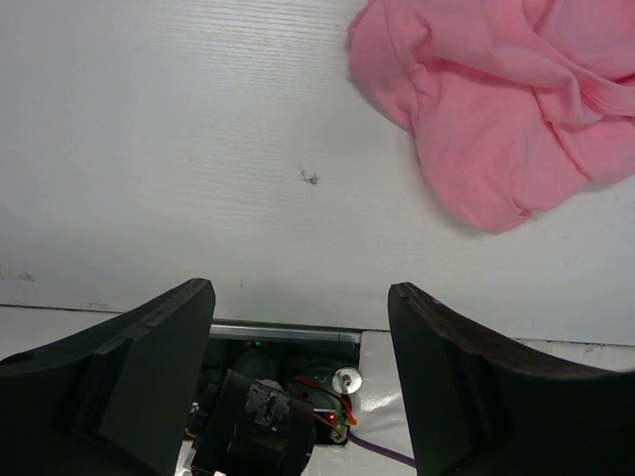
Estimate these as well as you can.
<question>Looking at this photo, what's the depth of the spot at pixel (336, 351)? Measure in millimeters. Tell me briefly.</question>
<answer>The spot at pixel (336, 351) appears at a camera distance of 381mm.</answer>
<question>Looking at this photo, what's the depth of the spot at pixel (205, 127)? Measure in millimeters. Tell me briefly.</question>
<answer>The spot at pixel (205, 127) appears at a camera distance of 332mm.</answer>
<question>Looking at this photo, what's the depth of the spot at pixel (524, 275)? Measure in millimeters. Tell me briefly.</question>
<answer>The spot at pixel (524, 275) appears at a camera distance of 373mm.</answer>
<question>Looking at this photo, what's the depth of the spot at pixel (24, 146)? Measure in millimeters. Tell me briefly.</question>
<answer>The spot at pixel (24, 146) appears at a camera distance of 328mm.</answer>
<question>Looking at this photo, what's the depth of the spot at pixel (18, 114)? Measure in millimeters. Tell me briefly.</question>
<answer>The spot at pixel (18, 114) appears at a camera distance of 323mm.</answer>
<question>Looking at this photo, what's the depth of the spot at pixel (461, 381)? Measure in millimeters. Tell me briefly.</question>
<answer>The spot at pixel (461, 381) appears at a camera distance of 78mm.</answer>
